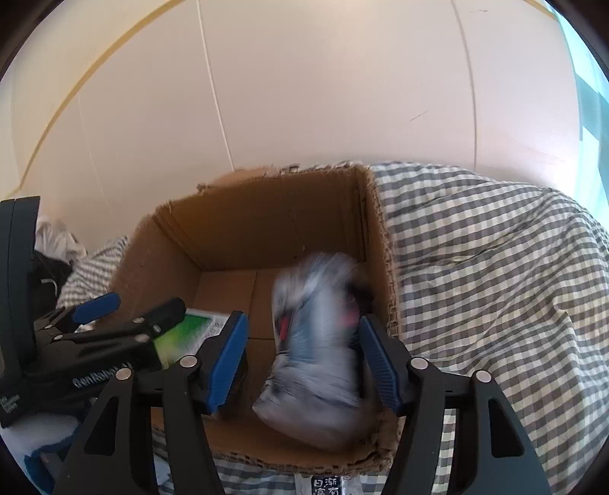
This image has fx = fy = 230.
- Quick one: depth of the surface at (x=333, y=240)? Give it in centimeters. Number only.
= 27.1
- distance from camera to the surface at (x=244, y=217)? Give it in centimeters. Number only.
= 25.4
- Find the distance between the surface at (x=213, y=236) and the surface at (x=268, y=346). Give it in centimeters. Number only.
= 15.4
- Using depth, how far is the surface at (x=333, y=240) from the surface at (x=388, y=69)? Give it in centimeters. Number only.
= 25.7
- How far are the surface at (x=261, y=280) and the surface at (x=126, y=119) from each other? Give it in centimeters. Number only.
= 42.6
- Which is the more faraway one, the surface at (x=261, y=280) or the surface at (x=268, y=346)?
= surface at (x=261, y=280)
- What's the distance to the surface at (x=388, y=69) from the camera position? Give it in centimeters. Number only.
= 23.5
